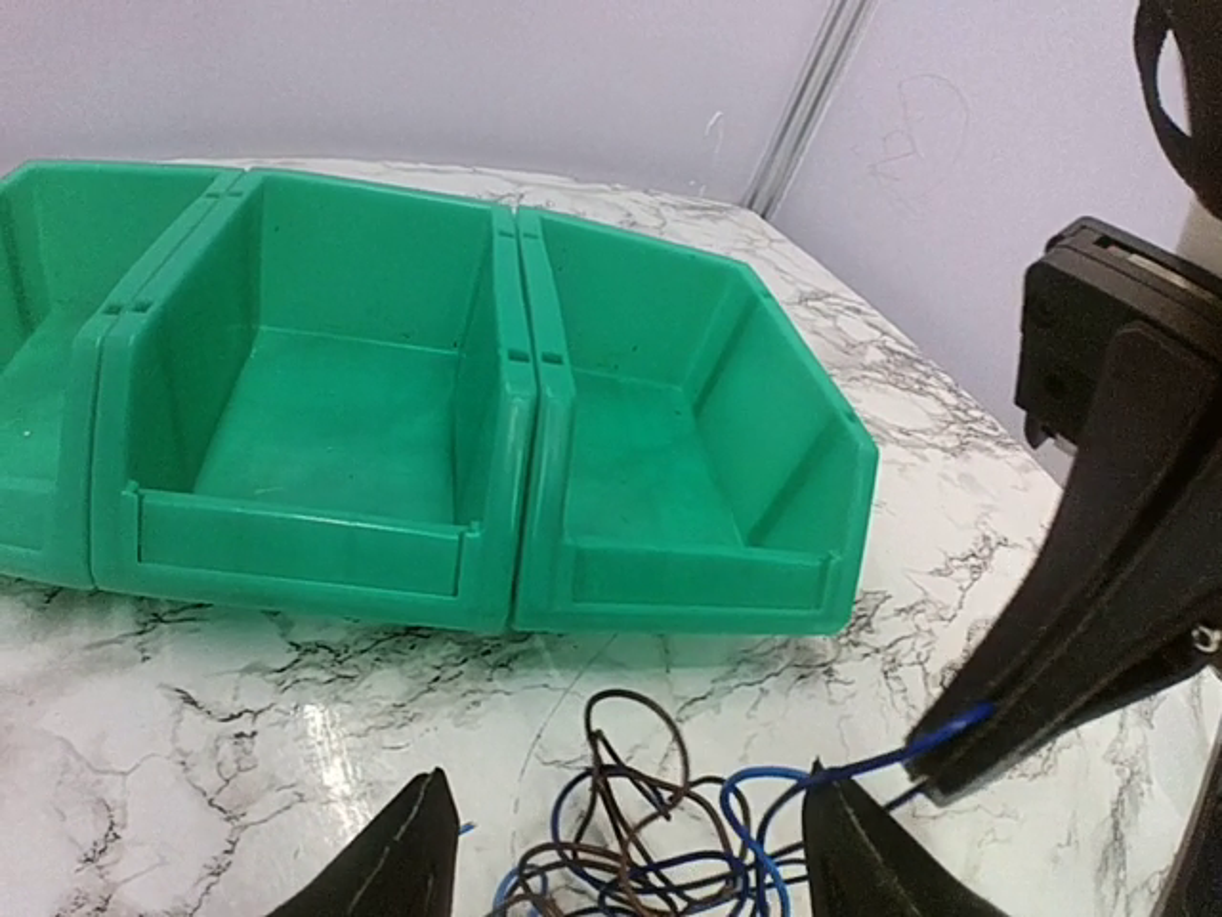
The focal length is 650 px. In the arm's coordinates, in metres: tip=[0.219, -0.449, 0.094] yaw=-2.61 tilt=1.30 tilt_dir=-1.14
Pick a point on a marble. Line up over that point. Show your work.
Marble: at (197, 753)
Spot straight below the gripper: (523, 894)
Gap right in the picture: about -0.096 m
Gap up in the picture: about 0.019 m
Picture right, in the arm's axes = (cos(yaw), sin(yaw)) = (cos(-2.61), sin(-2.61)) = (-0.862, -0.507)
Picture up, in the arm's axes = (-sin(yaw), cos(yaw)) = (0.507, -0.862)
Move = gap right * picture right + gap up * picture up = -0.096 * (-0.862, -0.507) + 0.019 * (0.507, -0.862) = (0.092, 0.032) m
New position = tip + move = (0.219, -0.449) + (0.092, 0.032) = (0.311, -0.417) m
Distance to move = sqrt(0.092^2 + 0.032^2) = 0.097 m
Lined up already (within 0.02 m)? 0.097 >= 0.02, so no
